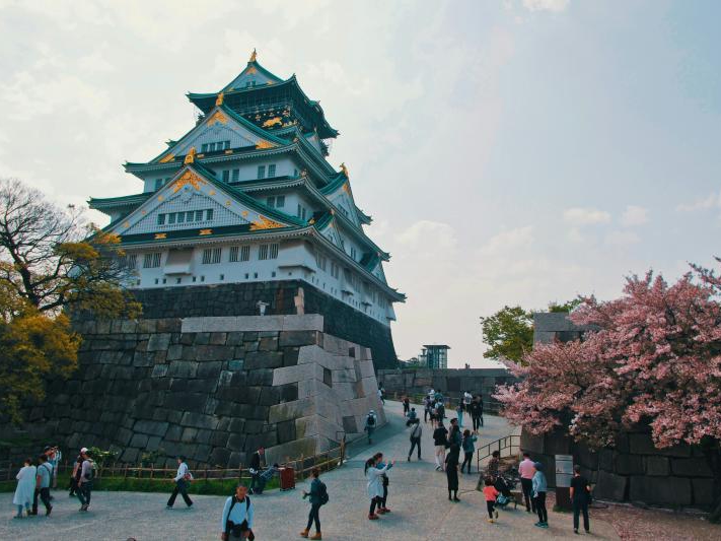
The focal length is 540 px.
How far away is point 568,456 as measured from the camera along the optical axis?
1246 cm

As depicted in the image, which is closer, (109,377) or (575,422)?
(575,422)

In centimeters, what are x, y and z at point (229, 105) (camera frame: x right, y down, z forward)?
(-1164, -1471, 4825)

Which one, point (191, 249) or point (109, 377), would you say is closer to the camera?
point (109, 377)

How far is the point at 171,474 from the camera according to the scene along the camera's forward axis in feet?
55.5

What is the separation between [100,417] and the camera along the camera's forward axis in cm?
2035

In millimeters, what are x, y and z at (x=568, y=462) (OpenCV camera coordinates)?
(4853, 4473, 12534)

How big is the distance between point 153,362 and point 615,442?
16.0m

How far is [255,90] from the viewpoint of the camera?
46.6 metres

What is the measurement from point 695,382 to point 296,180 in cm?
2725

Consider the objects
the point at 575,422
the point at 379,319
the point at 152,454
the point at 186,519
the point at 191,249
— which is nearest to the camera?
the point at 186,519

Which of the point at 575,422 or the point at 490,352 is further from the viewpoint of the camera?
the point at 490,352

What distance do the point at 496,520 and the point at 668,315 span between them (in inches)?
253

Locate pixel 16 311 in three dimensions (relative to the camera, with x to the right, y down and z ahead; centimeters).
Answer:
(-1239, 146, 1967)

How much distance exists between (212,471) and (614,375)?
11.4m

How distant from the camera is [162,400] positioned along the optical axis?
19523 millimetres

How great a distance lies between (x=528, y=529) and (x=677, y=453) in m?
4.92

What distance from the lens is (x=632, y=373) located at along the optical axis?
42.4 ft

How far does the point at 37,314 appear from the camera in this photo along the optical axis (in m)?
20.0

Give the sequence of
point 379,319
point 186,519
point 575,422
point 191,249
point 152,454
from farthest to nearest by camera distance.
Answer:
point 379,319
point 191,249
point 152,454
point 575,422
point 186,519

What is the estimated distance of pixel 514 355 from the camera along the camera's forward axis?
4321 cm

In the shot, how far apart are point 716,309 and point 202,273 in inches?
1056

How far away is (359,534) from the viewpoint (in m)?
9.96
